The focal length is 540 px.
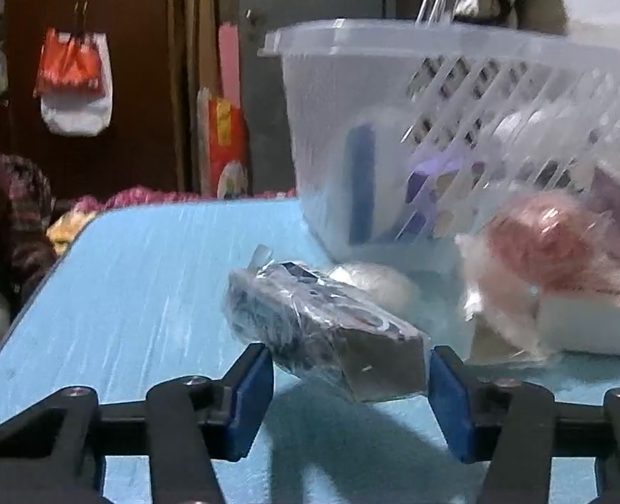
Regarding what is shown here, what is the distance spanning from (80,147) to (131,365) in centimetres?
234.5

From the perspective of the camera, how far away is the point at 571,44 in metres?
0.236

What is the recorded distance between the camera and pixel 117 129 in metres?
2.275

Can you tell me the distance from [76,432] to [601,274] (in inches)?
8.02

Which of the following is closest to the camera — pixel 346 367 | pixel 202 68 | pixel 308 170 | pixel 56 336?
pixel 346 367

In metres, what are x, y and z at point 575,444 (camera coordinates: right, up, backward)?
(0.050, -0.037, -0.088)

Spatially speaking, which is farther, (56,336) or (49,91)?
(49,91)

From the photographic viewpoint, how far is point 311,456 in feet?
0.535

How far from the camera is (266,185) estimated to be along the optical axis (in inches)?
109.96

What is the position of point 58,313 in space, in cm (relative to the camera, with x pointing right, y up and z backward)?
(-12.7, -3.2, -24.7)

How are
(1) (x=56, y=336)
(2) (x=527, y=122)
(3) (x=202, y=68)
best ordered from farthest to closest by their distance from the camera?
(3) (x=202, y=68) → (2) (x=527, y=122) → (1) (x=56, y=336)

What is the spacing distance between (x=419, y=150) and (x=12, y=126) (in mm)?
2466

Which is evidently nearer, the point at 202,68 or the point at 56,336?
the point at 56,336

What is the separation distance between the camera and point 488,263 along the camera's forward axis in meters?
0.206

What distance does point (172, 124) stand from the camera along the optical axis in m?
2.317

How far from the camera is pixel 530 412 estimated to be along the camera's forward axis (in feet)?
0.297

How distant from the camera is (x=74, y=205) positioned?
1.308 metres

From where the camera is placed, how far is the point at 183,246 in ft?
1.088

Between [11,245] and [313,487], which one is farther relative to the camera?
[11,245]

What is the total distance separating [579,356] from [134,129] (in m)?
2.357

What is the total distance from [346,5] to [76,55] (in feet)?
4.539

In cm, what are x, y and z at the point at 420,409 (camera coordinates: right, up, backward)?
(3.9, -5.6, -18.2)

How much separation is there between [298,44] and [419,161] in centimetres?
8.2
